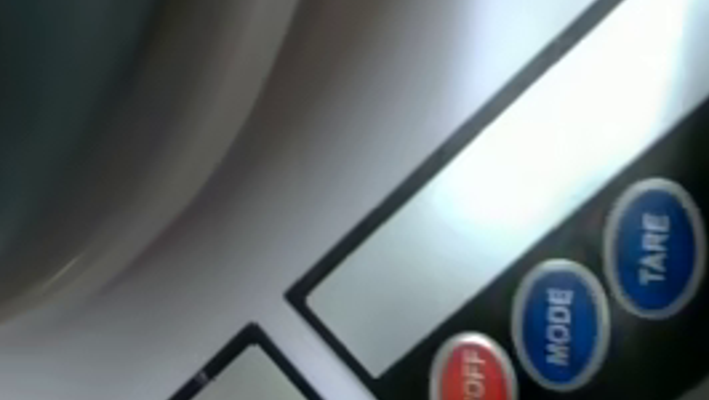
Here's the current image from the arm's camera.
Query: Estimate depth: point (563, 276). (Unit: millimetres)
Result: about 98 millimetres
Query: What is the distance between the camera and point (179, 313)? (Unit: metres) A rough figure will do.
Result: about 0.12 metres
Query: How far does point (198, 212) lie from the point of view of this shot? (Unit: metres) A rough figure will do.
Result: about 0.12 metres
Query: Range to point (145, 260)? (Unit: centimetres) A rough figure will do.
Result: about 12 centimetres
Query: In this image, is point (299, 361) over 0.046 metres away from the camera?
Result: yes
